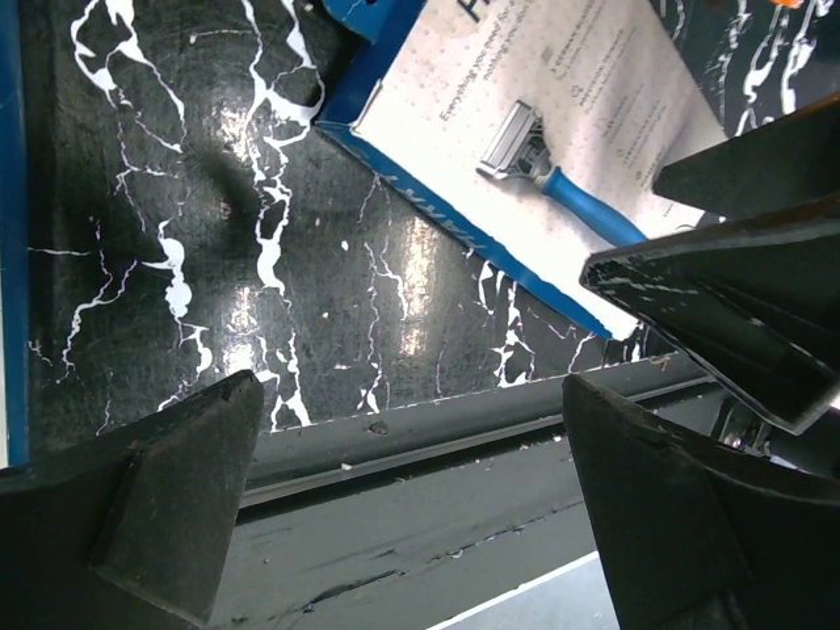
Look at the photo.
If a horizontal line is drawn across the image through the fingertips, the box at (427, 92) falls above it.
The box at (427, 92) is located 3.7 inches from the end effector's fingertips.
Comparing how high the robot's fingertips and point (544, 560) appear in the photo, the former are higher.
